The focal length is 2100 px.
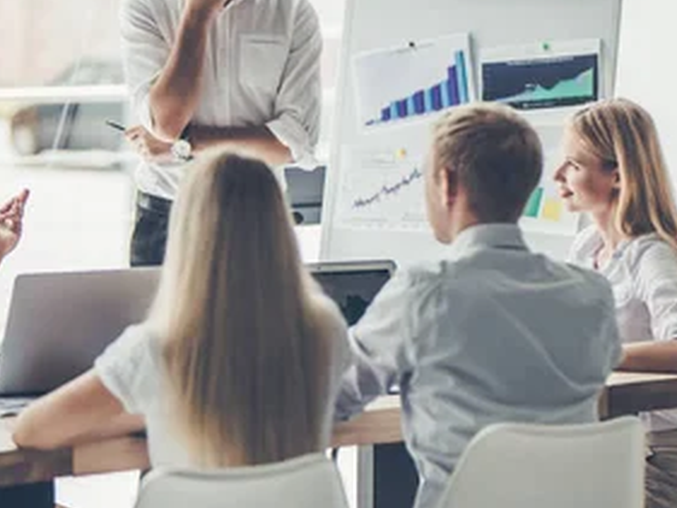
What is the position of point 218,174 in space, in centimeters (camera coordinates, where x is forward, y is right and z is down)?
(286, -16, -11)

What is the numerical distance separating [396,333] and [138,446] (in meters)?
0.41

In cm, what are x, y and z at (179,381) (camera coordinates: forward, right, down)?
(284, -21, 17)

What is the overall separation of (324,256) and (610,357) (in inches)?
86.8

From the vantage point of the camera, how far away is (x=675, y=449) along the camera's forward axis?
387 centimetres

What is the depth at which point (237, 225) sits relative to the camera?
112 inches

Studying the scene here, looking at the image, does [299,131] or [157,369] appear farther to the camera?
[299,131]

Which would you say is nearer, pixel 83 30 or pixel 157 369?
pixel 157 369

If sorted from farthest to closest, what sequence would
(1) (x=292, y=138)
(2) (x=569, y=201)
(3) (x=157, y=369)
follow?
1. (1) (x=292, y=138)
2. (2) (x=569, y=201)
3. (3) (x=157, y=369)

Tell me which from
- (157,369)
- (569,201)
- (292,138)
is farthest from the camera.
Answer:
(292,138)

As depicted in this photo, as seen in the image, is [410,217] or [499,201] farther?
[410,217]

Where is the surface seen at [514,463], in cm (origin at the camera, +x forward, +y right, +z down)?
(293, 25, 29)

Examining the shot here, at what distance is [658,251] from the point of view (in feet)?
12.7

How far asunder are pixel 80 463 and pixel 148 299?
377 millimetres

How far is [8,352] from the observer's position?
3288 mm

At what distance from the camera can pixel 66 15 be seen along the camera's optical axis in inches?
212

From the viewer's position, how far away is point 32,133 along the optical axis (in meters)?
5.35

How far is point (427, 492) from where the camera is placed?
3.15m

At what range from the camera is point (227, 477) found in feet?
8.85

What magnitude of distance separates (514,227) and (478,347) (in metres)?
0.20

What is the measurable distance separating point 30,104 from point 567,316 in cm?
255

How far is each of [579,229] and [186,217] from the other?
2371 mm

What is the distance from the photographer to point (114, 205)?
547cm
